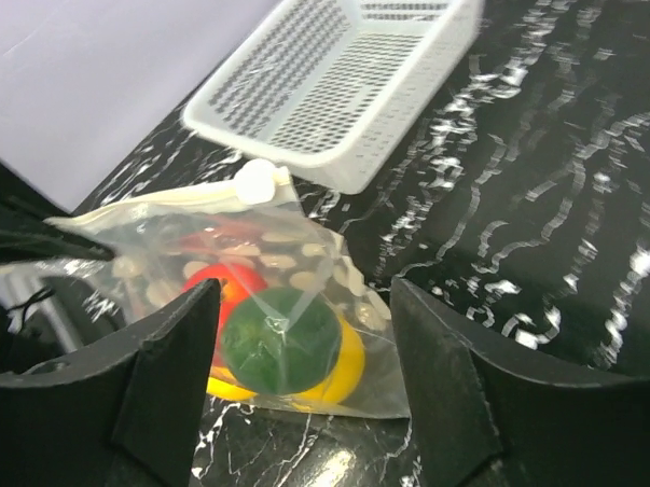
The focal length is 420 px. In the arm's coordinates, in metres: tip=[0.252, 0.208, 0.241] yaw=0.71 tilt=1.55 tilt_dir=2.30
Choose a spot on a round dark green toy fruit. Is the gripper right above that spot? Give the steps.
Round dark green toy fruit: pixel (277, 357)
Going straight down, the gripper lands at: (431, 432)
Error right in the image ≈ -0.053 m
Error up in the image ≈ 0.014 m
Image right, in the arm's axes = (cos(yaw), sin(yaw)) = (cos(0.71), sin(0.71)) = (0.758, 0.652)
Image up, in the arm's axes = (-sin(yaw), cos(yaw)) = (-0.652, 0.758)
Move = error right × image right + error up × image up = -0.053 × (0.758, 0.652) + 0.014 × (-0.652, 0.758) = (-0.049, -0.024) m
Target = tip + move = (0.252, 0.208) + (-0.049, -0.024) = (0.203, 0.184) m
Distance to move = √((-0.049)² + (-0.024)²) = 0.055 m
Lined up (within 0.02 m)? 0.055 ≥ 0.02, so no
